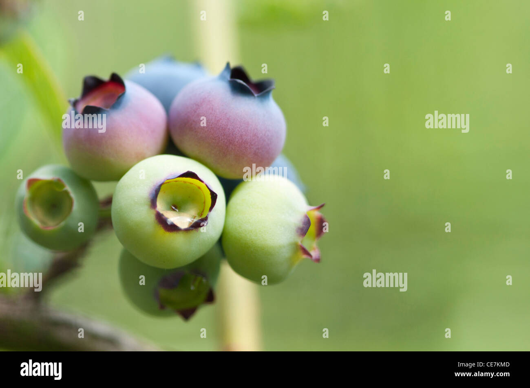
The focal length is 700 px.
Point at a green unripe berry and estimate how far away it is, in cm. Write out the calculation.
Pixel: (168, 210)
Endpoints: (118, 236), (219, 183)
Apparent size = sqrt((219 - 118)^2 + (236 - 183)^2) = 114 px
True size: about 1.1 cm
Depth = focal length * true size / apparent size = 700 * 1.1 / 114 = 6.8 cm
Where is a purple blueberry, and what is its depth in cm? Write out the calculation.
Pixel: (228, 123)
Endpoints: (170, 109), (284, 137)
Apparent size = sqrt((284 - 170)^2 + (137 - 109)^2) = 117 px
True size: about 1.3 cm
Depth = focal length * true size / apparent size = 700 * 1.3 / 117 = 7.8 cm
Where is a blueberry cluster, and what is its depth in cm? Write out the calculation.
Pixel: (177, 182)
Endpoints: (35, 171), (323, 218)
Apparent size = sqrt((323 - 35)^2 + (218 - 171)^2) = 292 px
True size: about 3.2 cm
Depth = focal length * true size / apparent size = 700 * 3.2 / 292 = 7.7 cm
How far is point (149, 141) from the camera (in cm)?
7.7
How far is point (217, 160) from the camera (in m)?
0.076
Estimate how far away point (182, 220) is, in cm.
7.0
